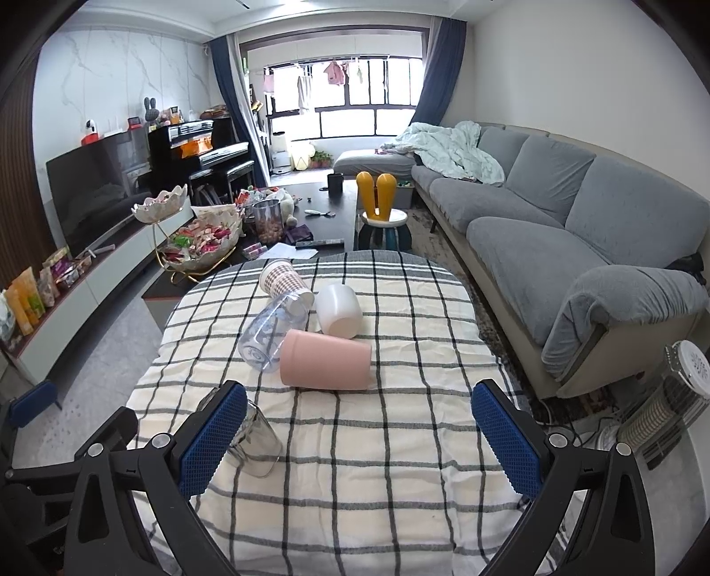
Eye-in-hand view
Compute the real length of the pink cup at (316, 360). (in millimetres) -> 106 mm
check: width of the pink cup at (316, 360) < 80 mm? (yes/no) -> yes
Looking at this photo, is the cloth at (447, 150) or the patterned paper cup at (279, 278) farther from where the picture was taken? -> the cloth
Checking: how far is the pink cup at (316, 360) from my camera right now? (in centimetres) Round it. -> 31 cm
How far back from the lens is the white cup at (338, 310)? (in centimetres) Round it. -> 39 cm
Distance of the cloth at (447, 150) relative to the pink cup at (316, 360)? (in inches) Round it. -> 91 in
